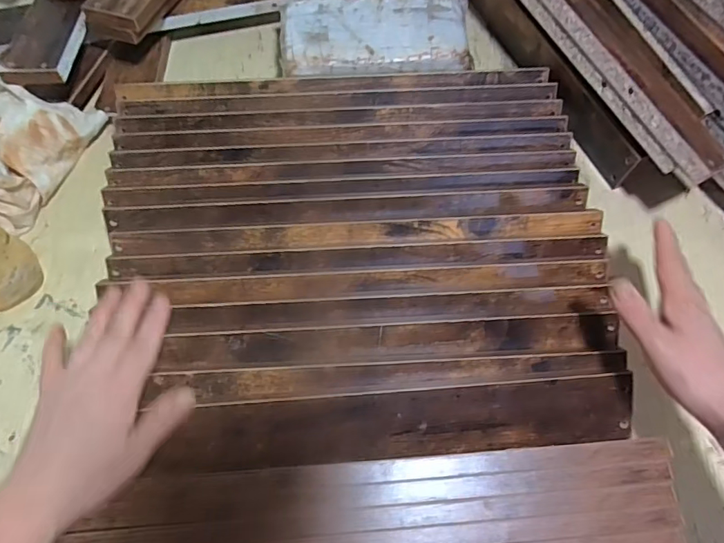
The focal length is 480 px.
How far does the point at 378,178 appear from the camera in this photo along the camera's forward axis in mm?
478

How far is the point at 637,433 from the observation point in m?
0.451

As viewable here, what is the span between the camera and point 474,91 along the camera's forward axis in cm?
53.0

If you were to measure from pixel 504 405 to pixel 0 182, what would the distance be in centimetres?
50.2

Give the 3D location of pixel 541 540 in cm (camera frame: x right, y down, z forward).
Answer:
(13.0, 19.5, 35.3)

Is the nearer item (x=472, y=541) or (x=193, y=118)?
(x=472, y=541)

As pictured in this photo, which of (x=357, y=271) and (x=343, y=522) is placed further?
(x=357, y=271)

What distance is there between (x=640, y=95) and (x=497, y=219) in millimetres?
177

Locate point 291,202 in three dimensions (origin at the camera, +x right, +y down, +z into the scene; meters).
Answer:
(-0.068, -0.067, 0.470)

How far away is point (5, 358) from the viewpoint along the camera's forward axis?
451mm

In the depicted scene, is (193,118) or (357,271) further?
(193,118)

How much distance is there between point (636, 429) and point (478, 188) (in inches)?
10.56

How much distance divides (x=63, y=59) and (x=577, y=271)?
21.70 inches

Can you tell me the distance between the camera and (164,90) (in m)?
0.516

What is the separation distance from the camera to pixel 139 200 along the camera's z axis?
465 mm

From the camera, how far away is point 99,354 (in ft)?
1.172

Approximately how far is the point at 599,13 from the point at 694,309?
0.334 meters

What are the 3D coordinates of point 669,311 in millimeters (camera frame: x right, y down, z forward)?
(235, 30, 373)

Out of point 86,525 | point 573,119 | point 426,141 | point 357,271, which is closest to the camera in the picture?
point 86,525

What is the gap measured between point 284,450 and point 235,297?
0.138 m

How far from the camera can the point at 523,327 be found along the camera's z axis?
0.434 metres

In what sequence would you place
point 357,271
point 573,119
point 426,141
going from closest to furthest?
point 357,271 < point 426,141 < point 573,119

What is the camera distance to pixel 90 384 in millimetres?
342
